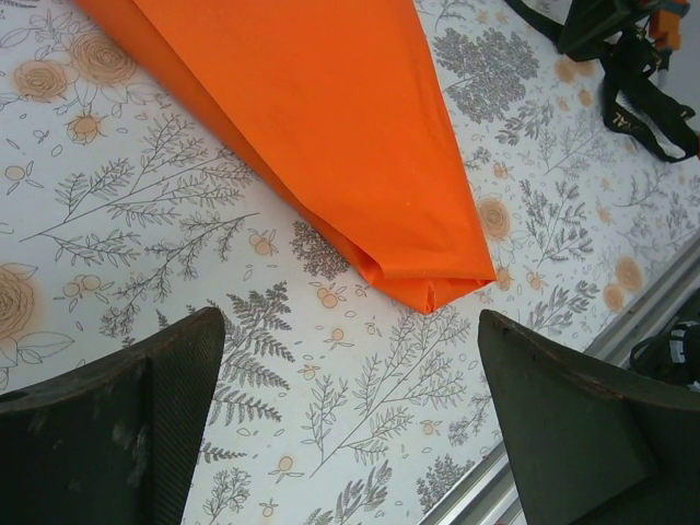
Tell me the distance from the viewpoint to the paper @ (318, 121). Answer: ~29.9 centimetres
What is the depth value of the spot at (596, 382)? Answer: ~8.1 centimetres
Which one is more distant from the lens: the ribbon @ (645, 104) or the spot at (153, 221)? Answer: the ribbon @ (645, 104)
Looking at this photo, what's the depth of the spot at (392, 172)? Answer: ~31.3 centimetres
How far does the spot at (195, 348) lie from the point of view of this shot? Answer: ~12.3 centimetres
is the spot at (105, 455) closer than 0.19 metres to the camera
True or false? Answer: true
